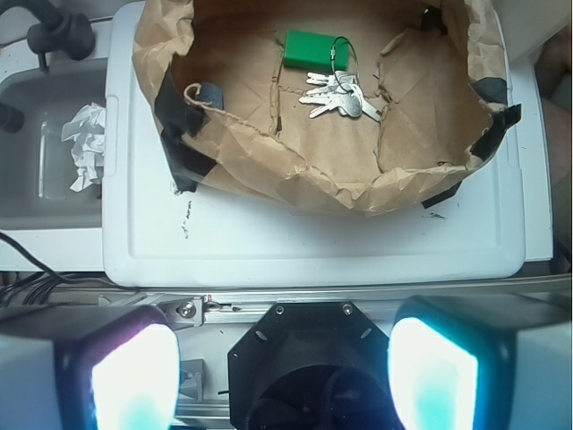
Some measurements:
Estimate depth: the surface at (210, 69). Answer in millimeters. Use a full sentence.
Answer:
The surface at (210, 69) appears at a camera distance of 286 millimeters.
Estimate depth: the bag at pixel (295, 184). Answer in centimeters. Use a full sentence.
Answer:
Relative to the camera, the bag at pixel (295, 184) sits at a depth of 16.3 centimeters.
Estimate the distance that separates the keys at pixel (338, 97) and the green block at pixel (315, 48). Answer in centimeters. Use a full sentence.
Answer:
The distance of the keys at pixel (338, 97) from the green block at pixel (315, 48) is about 5.0 centimeters.
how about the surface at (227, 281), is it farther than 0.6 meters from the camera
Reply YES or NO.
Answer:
NO.
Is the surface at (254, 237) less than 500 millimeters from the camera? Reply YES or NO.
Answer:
YES.
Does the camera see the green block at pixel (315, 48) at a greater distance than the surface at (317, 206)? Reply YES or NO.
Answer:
YES.
